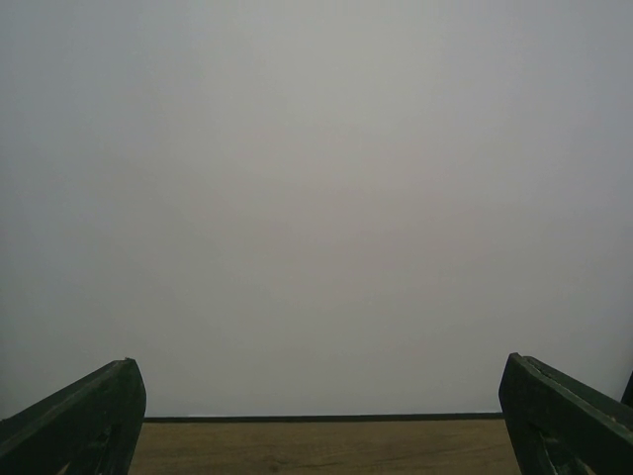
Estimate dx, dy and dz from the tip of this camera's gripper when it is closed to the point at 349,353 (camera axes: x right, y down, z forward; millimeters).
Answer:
(50, 160, 574)

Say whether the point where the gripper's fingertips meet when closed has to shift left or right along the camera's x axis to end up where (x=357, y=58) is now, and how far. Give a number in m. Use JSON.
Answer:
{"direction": "right", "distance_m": 0.051}

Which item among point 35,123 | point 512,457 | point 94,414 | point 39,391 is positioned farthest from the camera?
point 512,457

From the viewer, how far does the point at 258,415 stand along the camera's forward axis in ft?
2.191

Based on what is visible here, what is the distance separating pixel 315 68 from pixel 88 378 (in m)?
0.528

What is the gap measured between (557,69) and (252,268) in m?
0.566

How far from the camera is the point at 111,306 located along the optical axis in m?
0.571

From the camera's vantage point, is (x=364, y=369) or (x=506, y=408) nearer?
(x=506, y=408)

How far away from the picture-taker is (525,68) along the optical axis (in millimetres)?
589

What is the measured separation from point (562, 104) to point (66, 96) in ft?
2.380

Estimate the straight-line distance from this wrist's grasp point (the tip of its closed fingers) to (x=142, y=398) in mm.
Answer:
46

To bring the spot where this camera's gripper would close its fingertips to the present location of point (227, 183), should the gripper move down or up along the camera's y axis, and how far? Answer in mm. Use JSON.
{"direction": "up", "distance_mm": 117}

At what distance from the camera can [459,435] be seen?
0.668m

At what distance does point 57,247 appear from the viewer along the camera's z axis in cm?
53.7

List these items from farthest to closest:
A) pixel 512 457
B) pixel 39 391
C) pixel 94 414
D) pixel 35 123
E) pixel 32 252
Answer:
pixel 512 457 > pixel 39 391 > pixel 32 252 > pixel 35 123 > pixel 94 414

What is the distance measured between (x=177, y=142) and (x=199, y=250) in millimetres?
157

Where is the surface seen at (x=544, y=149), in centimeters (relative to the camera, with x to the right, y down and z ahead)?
(36.9, -15.0, 63.3)

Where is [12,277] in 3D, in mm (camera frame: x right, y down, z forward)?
(-432, 51, 537)

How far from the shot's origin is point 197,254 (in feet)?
1.884

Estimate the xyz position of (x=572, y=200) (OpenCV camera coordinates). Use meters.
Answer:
(0.440, -0.071, 0.671)

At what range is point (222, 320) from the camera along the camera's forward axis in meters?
0.608

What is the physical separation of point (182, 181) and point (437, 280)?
439 millimetres

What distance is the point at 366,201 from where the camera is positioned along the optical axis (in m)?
0.600

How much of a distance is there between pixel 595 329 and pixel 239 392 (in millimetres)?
699

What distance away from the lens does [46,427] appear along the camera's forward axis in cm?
6.3

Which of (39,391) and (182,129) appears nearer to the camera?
(182,129)
